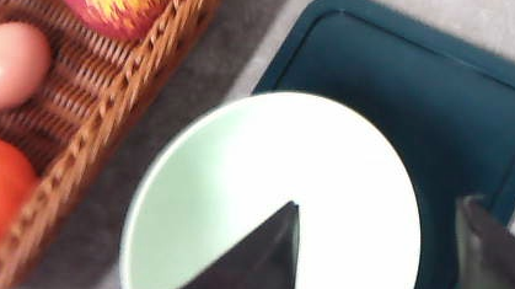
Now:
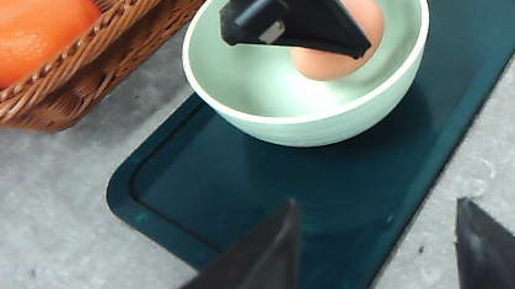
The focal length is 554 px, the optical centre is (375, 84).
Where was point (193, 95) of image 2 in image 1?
hidden
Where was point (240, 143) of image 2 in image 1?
out of view
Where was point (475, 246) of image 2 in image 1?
on the gripper
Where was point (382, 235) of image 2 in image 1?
out of view
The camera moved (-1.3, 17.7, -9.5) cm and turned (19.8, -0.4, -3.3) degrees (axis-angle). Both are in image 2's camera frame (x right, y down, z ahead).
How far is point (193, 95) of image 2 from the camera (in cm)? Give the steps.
Match in image 1: hidden, so can't triangulate
Depth ≈ 35.9 cm
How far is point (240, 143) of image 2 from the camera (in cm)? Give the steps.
Match in image 1: out of view, so can't triangulate
Depth ≈ 33.2 cm
